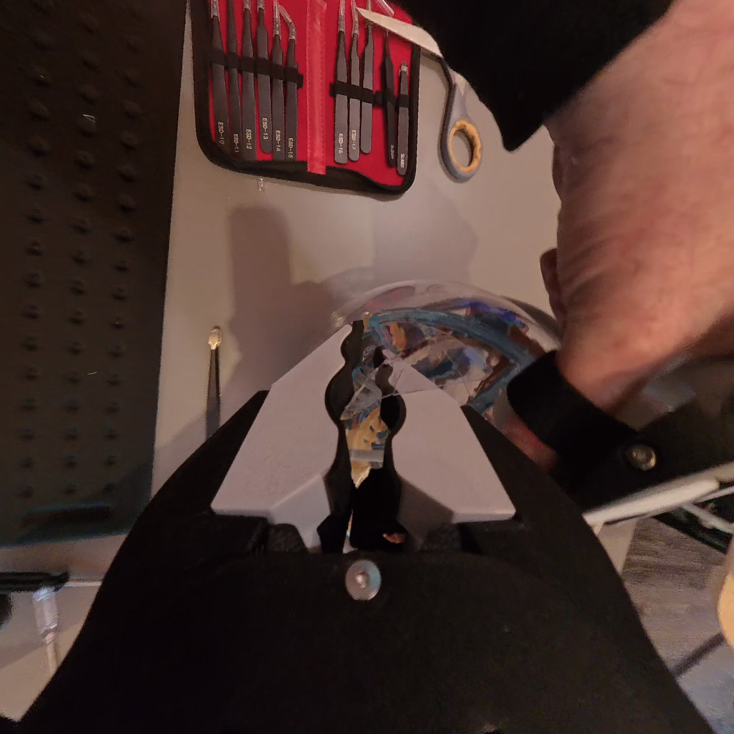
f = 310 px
- pixel (332, 184) / the ball located at (457, 329) distance (cm): 20.0
- the loose tweezer located at (214, 381)–the black mat located at (79, 238) distance (cm): 13.4
- point-to-point distance pixel (583, 82)–the red tweezer case located at (309, 91) (cm): 26.3
- pixel (118, 513) or the black mat located at (79, 238) nearer camera: black mat located at (79, 238)
- distance camera to the loose tweezer located at (214, 381) (cm): 26.3
- the red tweezer case located at (309, 91) distance to camera (cm): 26.0
- pixel (583, 82) range from camera (cm): 7.9
- nearest pick (pixel (332, 184), the ball located at (457, 329)): ball located at (457, 329)
